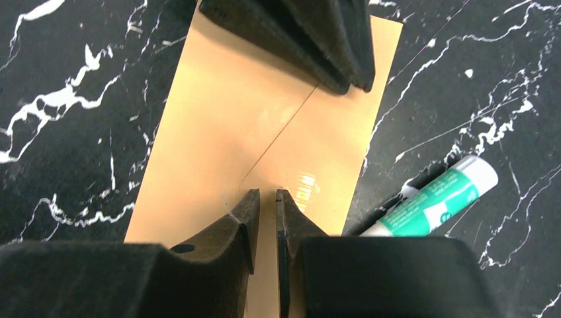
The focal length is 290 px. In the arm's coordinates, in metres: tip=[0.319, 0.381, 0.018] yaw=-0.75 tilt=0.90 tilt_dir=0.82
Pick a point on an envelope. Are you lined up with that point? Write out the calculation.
Envelope: pixel (258, 130)
Going straight down, the gripper lands at: (266, 195)
Offset right in the image ~ -0.004 m
Offset up in the image ~ 0.034 m
Image right, in the arm's axes = (cos(yaw), sin(yaw)) = (cos(-0.75), sin(-0.75)) = (0.732, -0.682)
Image up, in the arm's axes = (-sin(yaw), cos(yaw)) = (0.682, 0.732)
Move = offset right * image right + offset up * image up = -0.004 * (0.732, -0.682) + 0.034 * (0.682, 0.732) = (0.020, 0.028) m
New position = tip + move = (0.319, 0.381) + (0.020, 0.028) = (0.339, 0.409) m
Length of the move = sqrt(0.020**2 + 0.028**2) = 0.034 m
Lined up (within 0.02 m)? 0.034 >= 0.02, so no
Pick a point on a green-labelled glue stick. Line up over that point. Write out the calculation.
Green-labelled glue stick: pixel (470, 178)
Going straight down, the gripper lands at: (266, 195)
Offset right in the image ~ 0.101 m
Offset up in the image ~ 0.008 m
Image right, in the arm's axes = (cos(yaw), sin(yaw)) = (cos(-0.75), sin(-0.75)) = (0.732, -0.682)
Image up, in the arm's axes = (-sin(yaw), cos(yaw)) = (0.682, 0.732)
Move = offset right * image right + offset up * image up = 0.101 * (0.732, -0.682) + 0.008 * (0.682, 0.732) = (0.079, -0.063) m
New position = tip + move = (0.319, 0.381) + (0.079, -0.063) = (0.398, 0.318) m
Length of the move = sqrt(0.079**2 + (-0.063)**2) = 0.101 m
Lined up already (within 0.02 m)? 0.101 >= 0.02, so no
